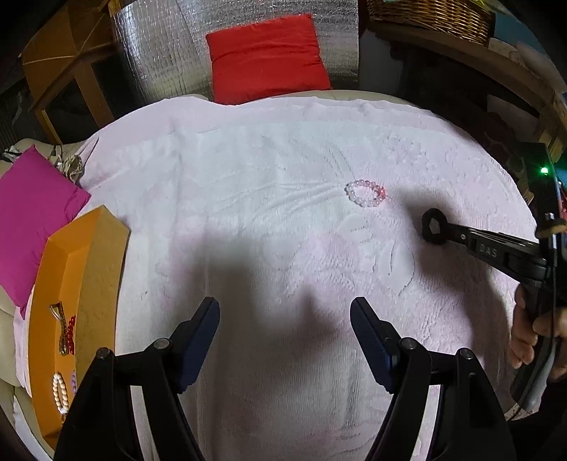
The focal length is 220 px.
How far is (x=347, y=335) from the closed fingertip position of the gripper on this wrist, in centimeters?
7.5

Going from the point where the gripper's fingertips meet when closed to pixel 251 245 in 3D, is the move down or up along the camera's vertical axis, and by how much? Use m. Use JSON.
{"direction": "up", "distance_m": 0.033}

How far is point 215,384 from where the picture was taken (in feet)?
0.50

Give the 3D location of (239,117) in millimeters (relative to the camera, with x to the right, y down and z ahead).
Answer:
(-98, -280, 422)

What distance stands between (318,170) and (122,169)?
498 millimetres

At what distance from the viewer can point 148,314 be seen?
0.20 metres

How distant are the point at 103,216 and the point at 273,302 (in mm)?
236

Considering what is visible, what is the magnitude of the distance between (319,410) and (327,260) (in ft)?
0.44

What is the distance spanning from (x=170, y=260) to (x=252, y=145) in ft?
0.74

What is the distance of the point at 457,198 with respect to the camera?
231 mm

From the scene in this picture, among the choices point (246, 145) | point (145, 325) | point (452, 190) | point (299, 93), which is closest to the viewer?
point (145, 325)

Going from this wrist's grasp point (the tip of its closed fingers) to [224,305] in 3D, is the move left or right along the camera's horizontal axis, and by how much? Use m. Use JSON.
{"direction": "left", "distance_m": 0.054}

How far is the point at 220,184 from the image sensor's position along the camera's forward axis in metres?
0.28

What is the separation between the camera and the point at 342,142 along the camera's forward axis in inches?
12.25

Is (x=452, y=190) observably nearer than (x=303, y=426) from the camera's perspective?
No

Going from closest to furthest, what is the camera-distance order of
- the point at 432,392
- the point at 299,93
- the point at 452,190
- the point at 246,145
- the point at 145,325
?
the point at 432,392 < the point at 145,325 < the point at 452,190 < the point at 246,145 < the point at 299,93

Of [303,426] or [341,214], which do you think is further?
[341,214]

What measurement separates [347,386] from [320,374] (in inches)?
0.99

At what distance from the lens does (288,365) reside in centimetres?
15.7

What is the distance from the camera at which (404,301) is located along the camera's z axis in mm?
170

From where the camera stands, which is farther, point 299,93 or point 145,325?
point 299,93

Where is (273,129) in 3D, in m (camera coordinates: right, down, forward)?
(-0.017, -0.208, 0.360)

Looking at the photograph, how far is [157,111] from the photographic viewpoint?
0.45 meters

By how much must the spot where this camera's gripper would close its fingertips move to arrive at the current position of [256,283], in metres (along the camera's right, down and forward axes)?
(-0.024, 0.002, 0.068)

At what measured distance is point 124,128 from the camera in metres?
0.44

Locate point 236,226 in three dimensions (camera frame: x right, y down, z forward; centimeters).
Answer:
(-5.1, -1.9, 23.6)

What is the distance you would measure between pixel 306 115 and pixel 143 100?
2.852 ft
